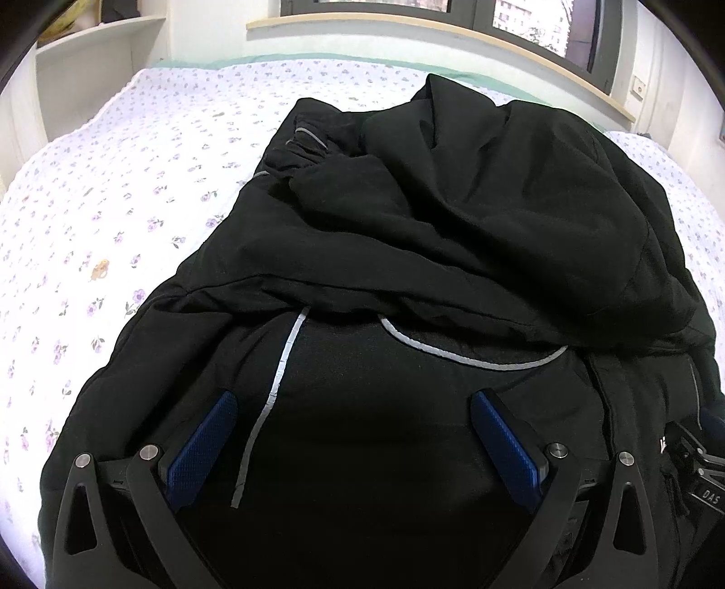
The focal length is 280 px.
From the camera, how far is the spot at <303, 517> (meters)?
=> 0.074 m from the camera.
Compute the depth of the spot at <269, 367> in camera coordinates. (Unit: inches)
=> About 4.2 in.
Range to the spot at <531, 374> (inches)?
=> About 4.2 in from the camera.
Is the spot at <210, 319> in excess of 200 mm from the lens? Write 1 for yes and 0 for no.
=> 0
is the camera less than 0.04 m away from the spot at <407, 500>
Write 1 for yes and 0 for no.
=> 0
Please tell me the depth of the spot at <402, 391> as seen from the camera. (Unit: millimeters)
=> 105 mm, roughly.
